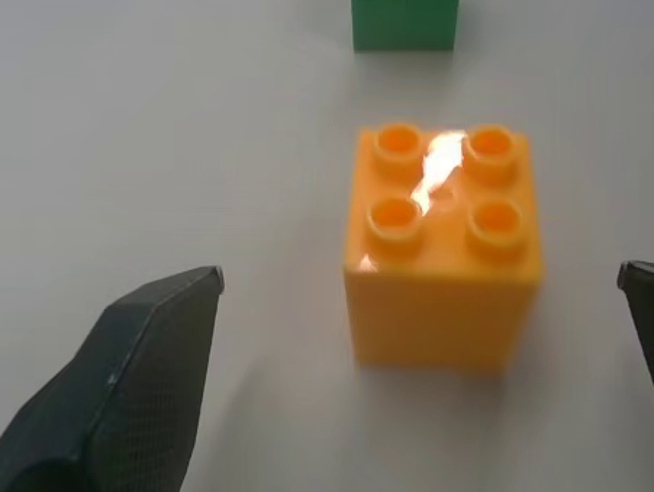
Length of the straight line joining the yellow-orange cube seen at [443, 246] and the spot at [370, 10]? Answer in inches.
About 4.1 in apart.
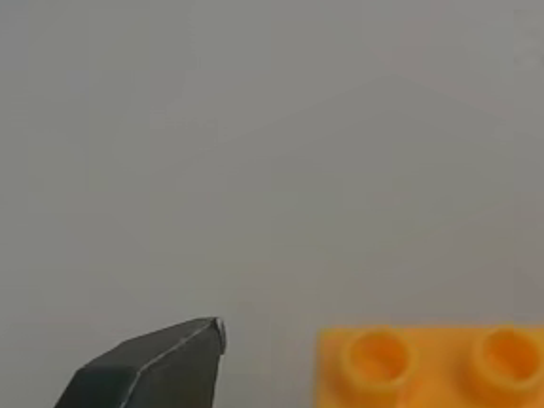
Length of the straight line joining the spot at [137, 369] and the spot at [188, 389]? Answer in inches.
About 0.4 in apart.
